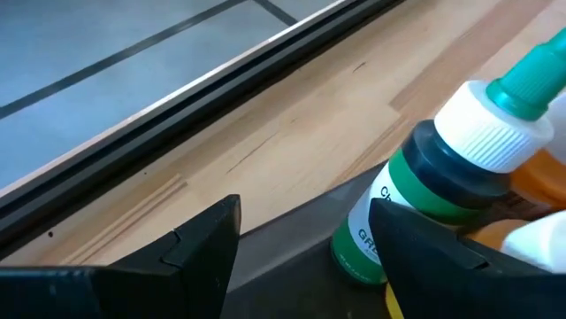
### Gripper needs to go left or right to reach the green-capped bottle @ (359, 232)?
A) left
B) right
B

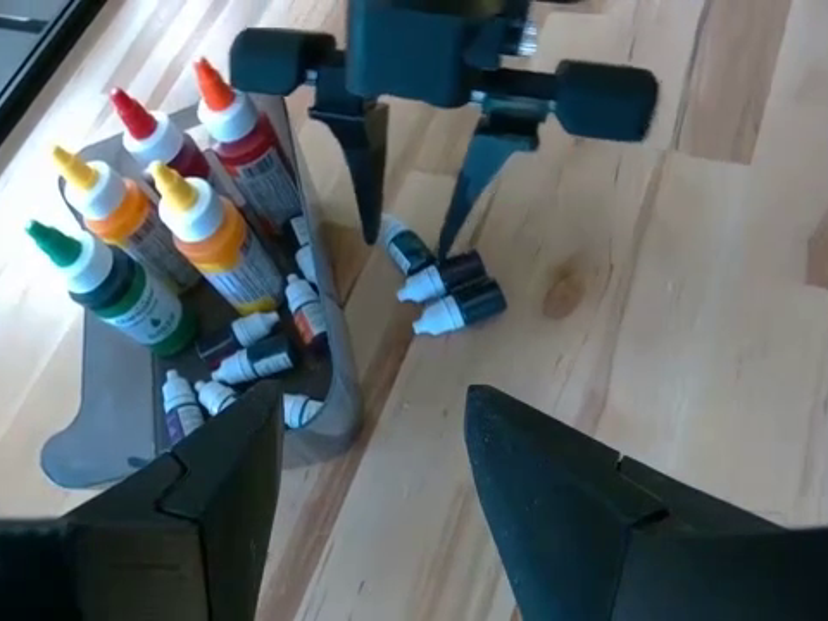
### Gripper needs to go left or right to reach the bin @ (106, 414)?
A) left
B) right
A

